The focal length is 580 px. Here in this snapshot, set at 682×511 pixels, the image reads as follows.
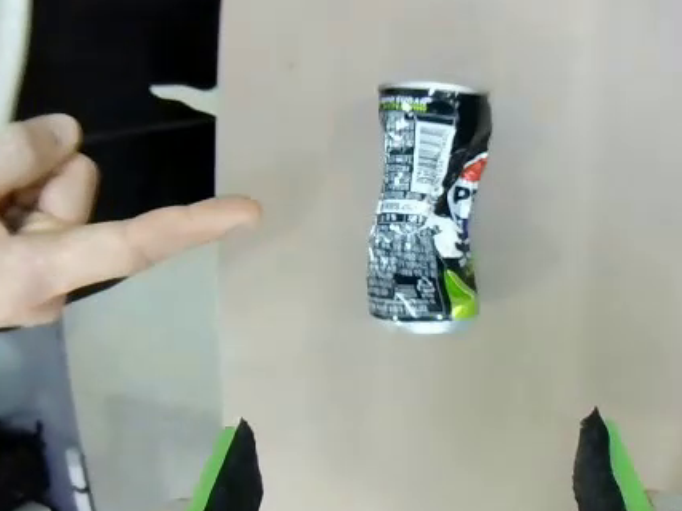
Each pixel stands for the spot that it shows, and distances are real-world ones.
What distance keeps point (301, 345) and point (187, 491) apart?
143.5 centimetres

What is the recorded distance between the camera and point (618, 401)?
267 millimetres

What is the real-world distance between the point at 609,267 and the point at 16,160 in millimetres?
262

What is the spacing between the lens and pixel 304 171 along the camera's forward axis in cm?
31.0

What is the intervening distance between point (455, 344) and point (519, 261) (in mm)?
55

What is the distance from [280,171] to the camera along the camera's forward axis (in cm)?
31.5

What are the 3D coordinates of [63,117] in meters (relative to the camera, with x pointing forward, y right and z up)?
(0.207, -0.110, 0.055)

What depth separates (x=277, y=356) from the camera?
13.08 inches

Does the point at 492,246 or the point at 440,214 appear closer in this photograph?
the point at 440,214

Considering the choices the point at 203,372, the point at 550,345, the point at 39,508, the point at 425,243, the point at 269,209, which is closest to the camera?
the point at 425,243

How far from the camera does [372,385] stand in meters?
0.314

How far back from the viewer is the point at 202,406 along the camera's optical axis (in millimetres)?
1479

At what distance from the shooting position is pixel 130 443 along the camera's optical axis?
1593mm

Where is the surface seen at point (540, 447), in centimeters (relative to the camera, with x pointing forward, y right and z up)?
(28.5, 10.6, -10.3)

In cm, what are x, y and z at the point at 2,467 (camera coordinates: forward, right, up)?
(160.8, -114.1, -67.9)

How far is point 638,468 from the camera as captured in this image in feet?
0.875

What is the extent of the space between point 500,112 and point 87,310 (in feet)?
5.127

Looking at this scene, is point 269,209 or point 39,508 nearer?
point 269,209

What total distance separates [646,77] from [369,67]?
0.456 feet

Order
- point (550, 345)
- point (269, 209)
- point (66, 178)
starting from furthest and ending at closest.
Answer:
1. point (269, 209)
2. point (550, 345)
3. point (66, 178)

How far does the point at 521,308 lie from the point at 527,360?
0.027m

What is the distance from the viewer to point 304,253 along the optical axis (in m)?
0.317

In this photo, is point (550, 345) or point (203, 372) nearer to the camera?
point (550, 345)
